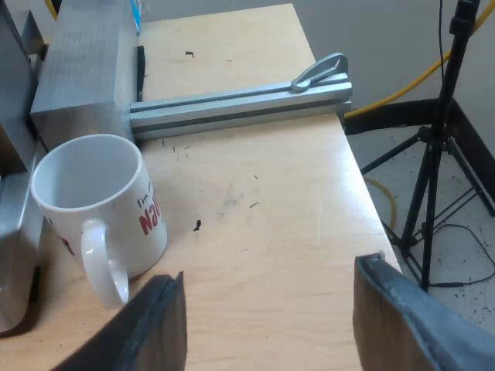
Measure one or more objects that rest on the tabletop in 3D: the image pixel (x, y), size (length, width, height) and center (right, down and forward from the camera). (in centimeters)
1. white mug: [96, 192], [11.5, 7.9, 9.4], [-10.4, 3.2, 37.8] cm

